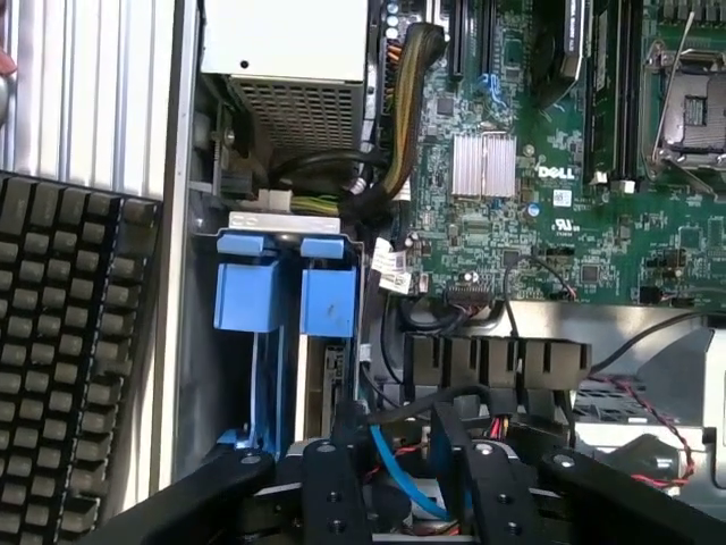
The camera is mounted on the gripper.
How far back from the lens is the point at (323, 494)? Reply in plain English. The point at (323, 494) sits about 8.5 cm away.
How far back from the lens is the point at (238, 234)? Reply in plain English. The point at (238, 234) sits about 18.0 cm away.
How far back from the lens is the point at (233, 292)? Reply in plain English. The point at (233, 292) sits about 17.8 cm away.
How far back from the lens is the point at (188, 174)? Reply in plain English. The point at (188, 174) sits about 17.1 cm away.
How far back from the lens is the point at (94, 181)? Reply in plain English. The point at (94, 181) sits about 33.6 cm away.
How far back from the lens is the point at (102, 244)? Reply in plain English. The point at (102, 244) sits about 30.2 cm away.
